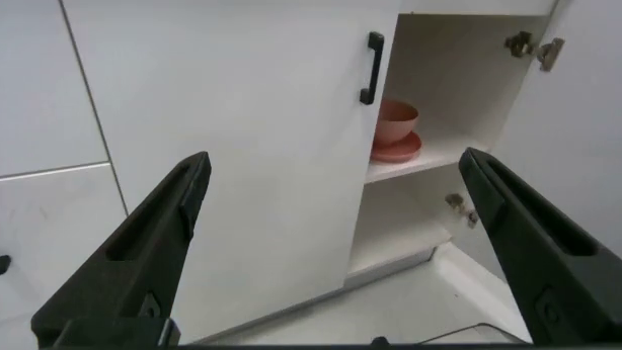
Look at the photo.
The spot at pixel <207, 136> lies at roughly 41.3 centimetres from the camera.
Taking depth into account, the spot at pixel <572, 57> and the spot at pixel <203, 61> are 66.3 centimetres apart.
From the lens, the spot at pixel <572, 57> is about 61.5 centimetres away.
When the spot at pixel <398, 252> and the spot at pixel <203, 61> are compared by camera distance, the farther is the spot at pixel <398, 252>.
The range from the camera to the spot at pixel <64, 97> is 33.8 centimetres.
In camera coordinates, the spot at pixel <292, 204> has a depth of 53.6 centimetres.
The camera depth at the spot at pixel <519, 26> is 67.4 centimetres.
The 3D distance between the spot at pixel <292, 204> and the spot at pixel <398, 252> comes to 44.1 centimetres.
